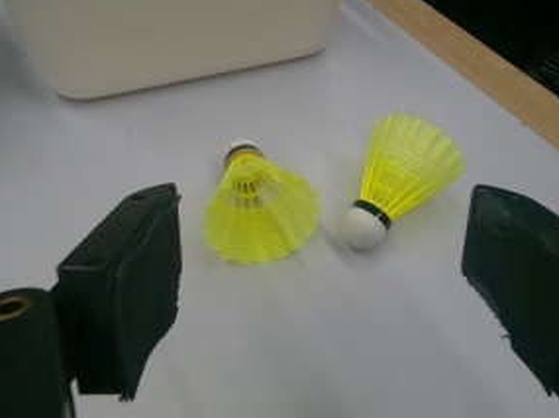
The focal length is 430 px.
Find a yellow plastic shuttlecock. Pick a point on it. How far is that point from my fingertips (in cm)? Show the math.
Where the fingertips would meet: at (319, 207), depth ≈ 11.2 cm
Yellow plastic shuttlecock: at (261, 212), depth ≈ 26.7 cm
Forward = object depth - fingertip depth = 26.7 - 11.2 = 15.5 cm
Right of the fingertips ≈ -2.4 cm
Down from the fingertips ≈ 1.3 cm
Straight-line distance = sqrt(forward^2 + right^2 + down^2) = sqrt(15.5^2 + (-2.4)^2 + 1.3^2) = 15.7 cm
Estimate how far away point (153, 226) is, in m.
0.079
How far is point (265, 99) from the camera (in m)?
0.344
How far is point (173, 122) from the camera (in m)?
0.316
